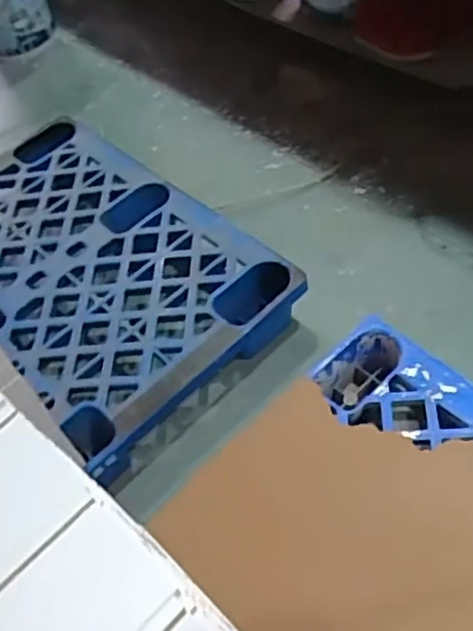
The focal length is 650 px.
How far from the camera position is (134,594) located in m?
0.481

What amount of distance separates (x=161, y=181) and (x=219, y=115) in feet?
1.411

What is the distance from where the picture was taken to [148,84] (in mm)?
2076

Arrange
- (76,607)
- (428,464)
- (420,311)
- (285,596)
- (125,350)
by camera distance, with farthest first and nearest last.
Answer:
(420,311) → (125,350) → (428,464) → (285,596) → (76,607)

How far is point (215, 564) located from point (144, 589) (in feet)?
1.908

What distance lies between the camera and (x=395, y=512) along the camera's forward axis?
3.540 feet

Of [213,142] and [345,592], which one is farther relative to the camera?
[213,142]

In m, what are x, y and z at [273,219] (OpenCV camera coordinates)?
(0.092, -0.236, 1.632)

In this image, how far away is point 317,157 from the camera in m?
1.801

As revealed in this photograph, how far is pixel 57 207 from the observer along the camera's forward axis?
164.6cm

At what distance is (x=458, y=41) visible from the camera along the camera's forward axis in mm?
1592

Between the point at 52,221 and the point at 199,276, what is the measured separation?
441mm

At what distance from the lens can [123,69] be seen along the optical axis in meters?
2.139

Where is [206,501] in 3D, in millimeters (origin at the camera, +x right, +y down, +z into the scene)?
(-50, 314, 1088)

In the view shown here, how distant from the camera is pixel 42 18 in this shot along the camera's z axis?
7.373 ft

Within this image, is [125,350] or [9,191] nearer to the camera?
[125,350]

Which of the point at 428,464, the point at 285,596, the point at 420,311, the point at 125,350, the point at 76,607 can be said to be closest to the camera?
the point at 76,607

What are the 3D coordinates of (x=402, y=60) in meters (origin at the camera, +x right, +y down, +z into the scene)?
(0.414, -0.634, 1.644)

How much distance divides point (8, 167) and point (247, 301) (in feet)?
2.592

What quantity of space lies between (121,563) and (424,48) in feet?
4.957

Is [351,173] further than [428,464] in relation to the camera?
Yes

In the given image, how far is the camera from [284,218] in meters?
1.639

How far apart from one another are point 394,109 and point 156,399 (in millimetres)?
1116
